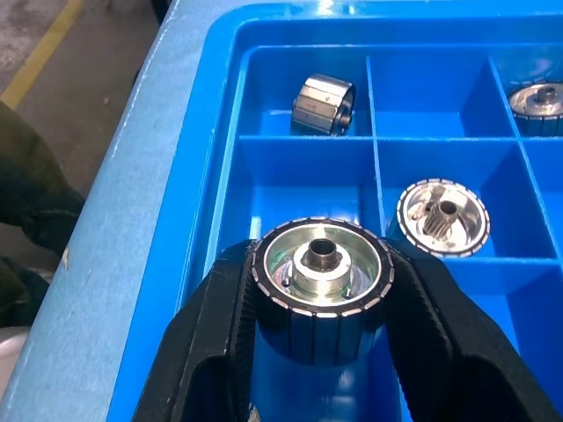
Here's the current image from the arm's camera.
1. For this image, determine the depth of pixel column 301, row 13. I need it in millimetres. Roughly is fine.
153 mm.
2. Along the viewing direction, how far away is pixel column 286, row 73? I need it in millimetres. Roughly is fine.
170 mm.
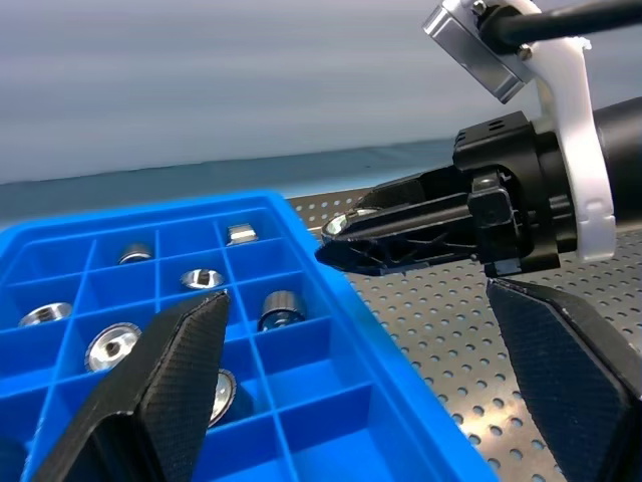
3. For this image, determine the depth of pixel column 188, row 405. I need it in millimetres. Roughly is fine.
74 mm.
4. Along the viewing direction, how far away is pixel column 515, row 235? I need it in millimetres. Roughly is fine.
140 mm.
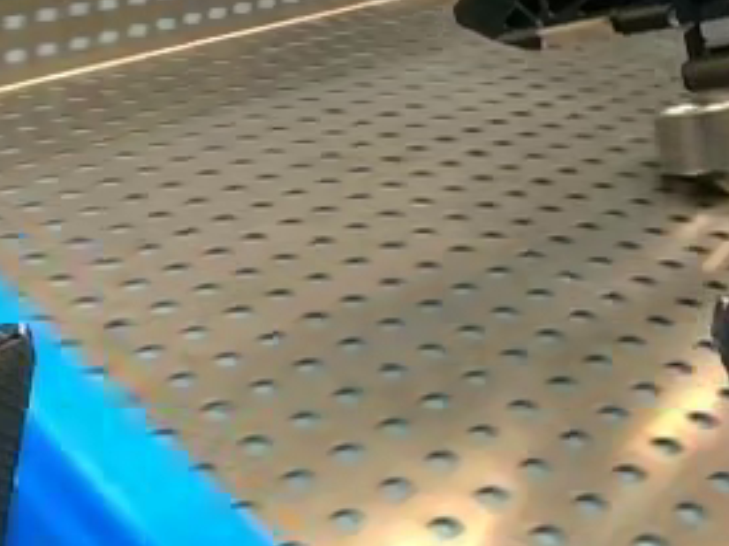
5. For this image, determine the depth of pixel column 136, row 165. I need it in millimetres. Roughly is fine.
353 mm.
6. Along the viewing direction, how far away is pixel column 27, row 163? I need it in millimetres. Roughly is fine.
347 mm.
